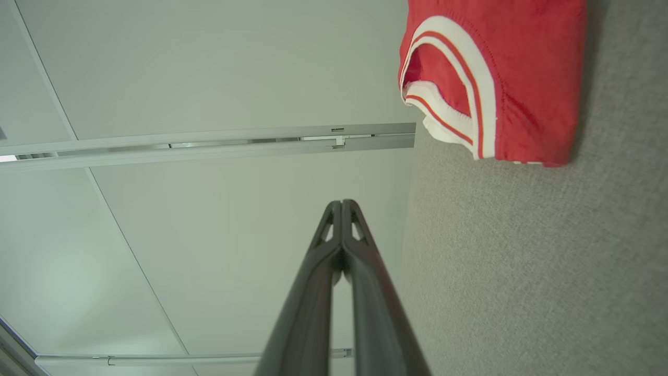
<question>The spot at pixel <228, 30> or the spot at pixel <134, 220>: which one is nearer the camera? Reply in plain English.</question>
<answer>It looks like the spot at pixel <228, 30> is nearer.</answer>
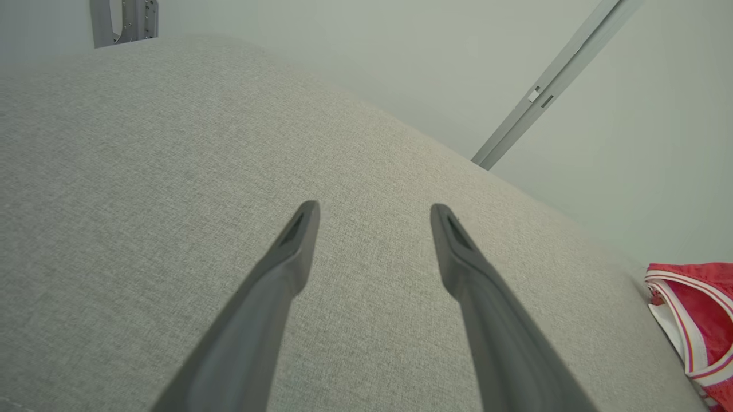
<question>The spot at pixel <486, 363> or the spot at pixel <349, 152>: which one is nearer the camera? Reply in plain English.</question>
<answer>It looks like the spot at pixel <486, 363> is nearer.</answer>
